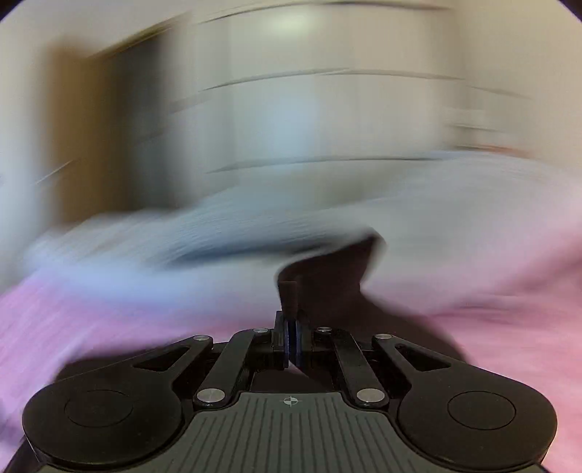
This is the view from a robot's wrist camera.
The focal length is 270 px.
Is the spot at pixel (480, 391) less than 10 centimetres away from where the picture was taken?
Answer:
Yes.
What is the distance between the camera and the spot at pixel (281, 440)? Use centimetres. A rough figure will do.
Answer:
About 5 centimetres.
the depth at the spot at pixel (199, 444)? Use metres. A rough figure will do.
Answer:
About 0.04 metres.
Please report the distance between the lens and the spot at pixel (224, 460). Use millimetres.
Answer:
About 39 millimetres.
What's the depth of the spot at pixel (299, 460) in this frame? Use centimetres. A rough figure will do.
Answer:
About 4 centimetres.
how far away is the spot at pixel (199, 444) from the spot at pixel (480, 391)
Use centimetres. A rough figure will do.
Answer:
About 7 centimetres.
